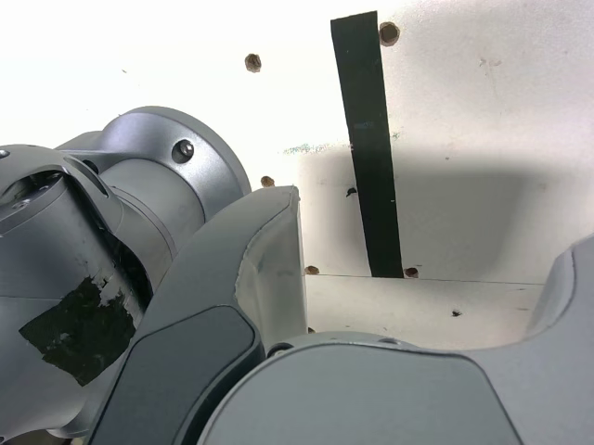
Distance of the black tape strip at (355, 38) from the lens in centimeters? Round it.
Close to 16cm.
